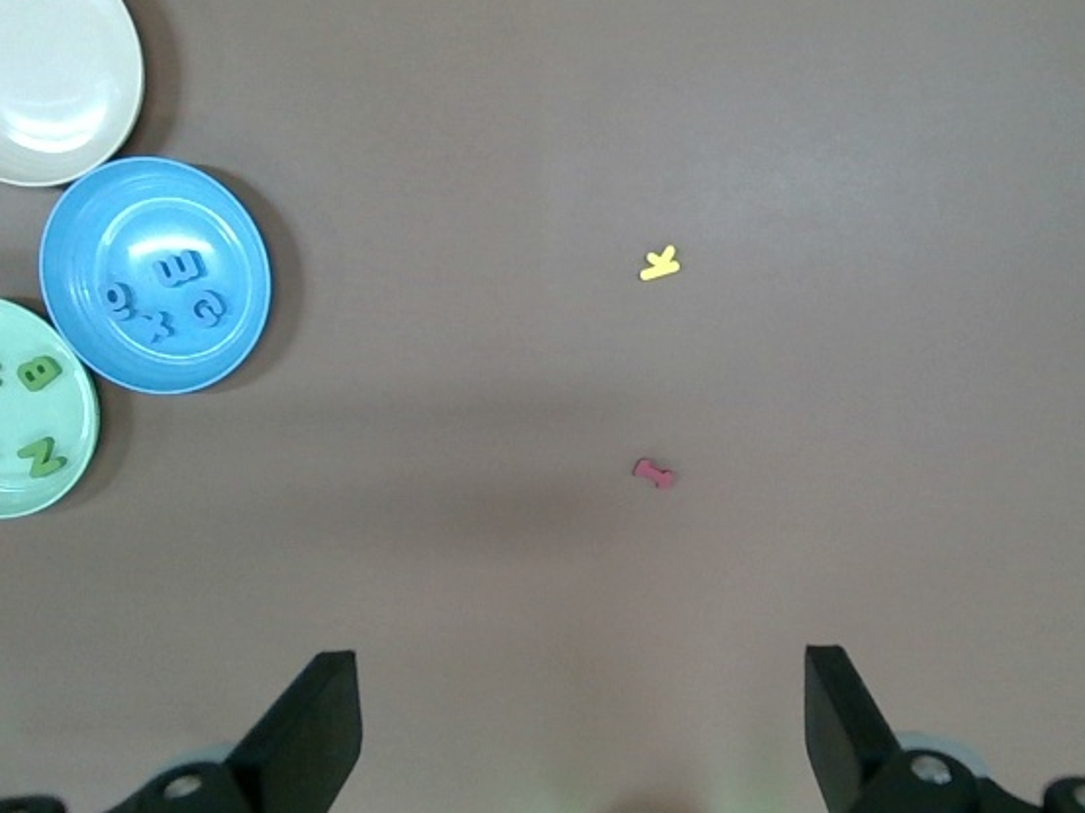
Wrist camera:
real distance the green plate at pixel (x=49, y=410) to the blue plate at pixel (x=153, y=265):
162 millimetres
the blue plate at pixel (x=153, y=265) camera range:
653 millimetres
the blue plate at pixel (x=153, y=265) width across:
199 millimetres
